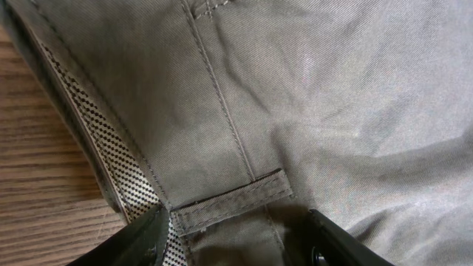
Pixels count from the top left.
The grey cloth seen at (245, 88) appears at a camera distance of 9.4 cm.
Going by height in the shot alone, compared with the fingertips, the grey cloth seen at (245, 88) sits higher.
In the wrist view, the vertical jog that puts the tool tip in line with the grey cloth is 4.7 cm up.
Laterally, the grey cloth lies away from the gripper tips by 0.4 cm to the right.
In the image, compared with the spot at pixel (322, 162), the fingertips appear lower.
